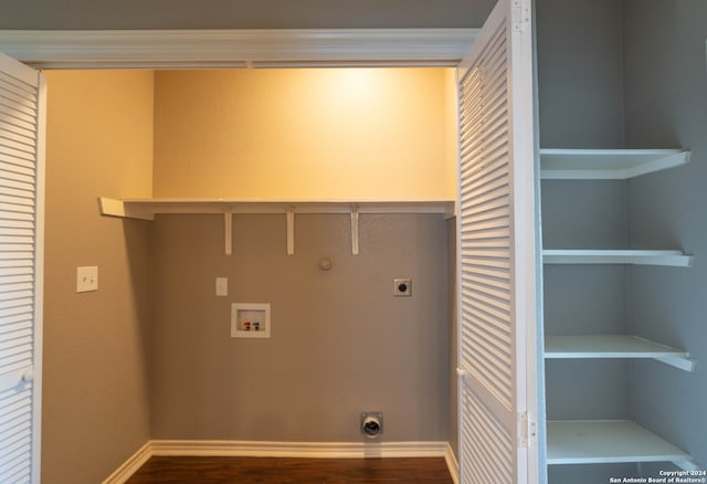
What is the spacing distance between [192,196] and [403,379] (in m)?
1.87

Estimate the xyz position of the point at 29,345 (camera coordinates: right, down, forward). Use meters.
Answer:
(-1.16, 0.37, 1.36)

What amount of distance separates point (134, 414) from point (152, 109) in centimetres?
198

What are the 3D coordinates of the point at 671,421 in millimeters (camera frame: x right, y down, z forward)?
(1135, 641, 1363)

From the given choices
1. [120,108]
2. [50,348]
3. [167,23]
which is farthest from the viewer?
[120,108]

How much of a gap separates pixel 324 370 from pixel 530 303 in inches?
71.8

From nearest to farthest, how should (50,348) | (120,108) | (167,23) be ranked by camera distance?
(167,23) → (50,348) → (120,108)

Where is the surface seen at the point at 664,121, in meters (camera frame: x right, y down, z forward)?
(1.15, -0.45, 1.41)

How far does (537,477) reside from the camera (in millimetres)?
967

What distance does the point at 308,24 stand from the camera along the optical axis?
4.57 ft

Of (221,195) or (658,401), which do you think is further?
(221,195)

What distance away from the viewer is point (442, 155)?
2545 mm

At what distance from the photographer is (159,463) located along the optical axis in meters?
2.42

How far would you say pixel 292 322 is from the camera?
2.53 m

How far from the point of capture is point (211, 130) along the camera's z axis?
2592 millimetres

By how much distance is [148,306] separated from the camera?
2527 mm

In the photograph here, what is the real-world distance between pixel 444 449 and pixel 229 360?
1.52 metres

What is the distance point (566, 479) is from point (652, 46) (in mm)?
1750

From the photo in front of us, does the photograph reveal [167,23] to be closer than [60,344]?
Yes

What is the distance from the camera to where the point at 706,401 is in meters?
1.22

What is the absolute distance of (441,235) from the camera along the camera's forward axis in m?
2.52

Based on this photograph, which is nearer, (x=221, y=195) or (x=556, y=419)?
(x=556, y=419)

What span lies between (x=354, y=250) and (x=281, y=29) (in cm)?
142
